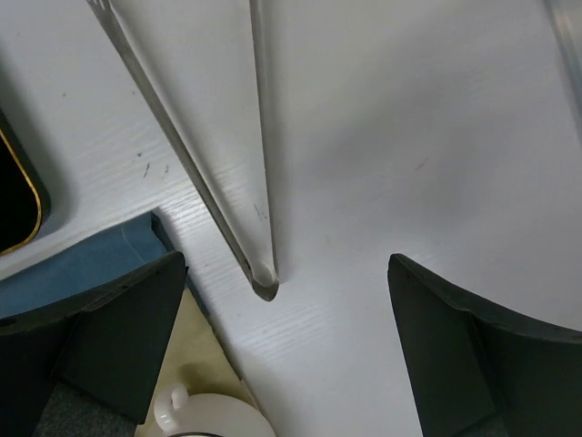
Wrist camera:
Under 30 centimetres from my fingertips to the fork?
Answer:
Yes.
